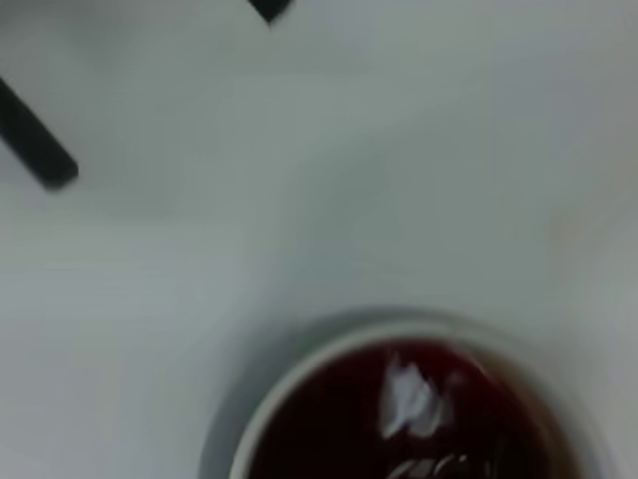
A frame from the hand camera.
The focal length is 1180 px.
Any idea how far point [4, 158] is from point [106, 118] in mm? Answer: 29 millimeters.
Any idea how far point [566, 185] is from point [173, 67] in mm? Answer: 114 millimeters.
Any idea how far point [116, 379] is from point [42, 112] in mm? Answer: 76 millimeters.
